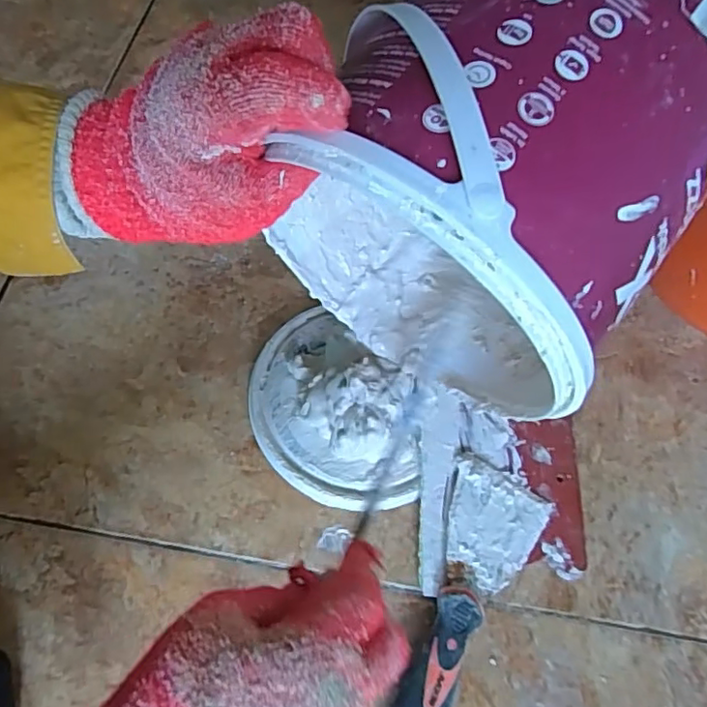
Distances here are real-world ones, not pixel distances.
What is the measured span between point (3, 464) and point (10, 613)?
10.5cm

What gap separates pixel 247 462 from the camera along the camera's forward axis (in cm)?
46.0

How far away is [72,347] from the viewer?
0.483 metres

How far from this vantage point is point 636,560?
0.467m

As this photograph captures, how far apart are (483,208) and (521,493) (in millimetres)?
324

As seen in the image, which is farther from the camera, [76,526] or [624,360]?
[624,360]

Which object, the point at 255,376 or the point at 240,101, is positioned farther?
the point at 255,376

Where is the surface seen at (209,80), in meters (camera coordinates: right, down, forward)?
(-0.047, -0.089, 0.182)

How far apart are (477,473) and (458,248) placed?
295mm

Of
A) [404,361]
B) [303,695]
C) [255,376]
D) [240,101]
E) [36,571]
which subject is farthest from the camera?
[255,376]

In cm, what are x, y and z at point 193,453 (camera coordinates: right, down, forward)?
(-12.6, 7.6, 45.8)

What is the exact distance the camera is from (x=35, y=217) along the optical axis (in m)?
0.234

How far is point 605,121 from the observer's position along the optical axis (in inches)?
8.17

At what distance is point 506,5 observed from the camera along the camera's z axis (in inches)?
8.42

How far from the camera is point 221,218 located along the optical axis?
0.755ft

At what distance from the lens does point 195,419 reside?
470mm

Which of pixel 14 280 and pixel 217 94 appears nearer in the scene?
pixel 217 94

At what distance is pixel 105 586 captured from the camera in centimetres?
41.0

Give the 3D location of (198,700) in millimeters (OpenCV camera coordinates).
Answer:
(-53, 115, 203)

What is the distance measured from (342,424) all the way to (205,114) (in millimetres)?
285

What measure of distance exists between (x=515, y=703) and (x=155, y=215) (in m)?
0.384

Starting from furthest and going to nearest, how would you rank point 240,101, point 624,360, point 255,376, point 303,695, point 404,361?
point 624,360 → point 255,376 → point 404,361 → point 303,695 → point 240,101

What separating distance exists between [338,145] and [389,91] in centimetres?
3.3
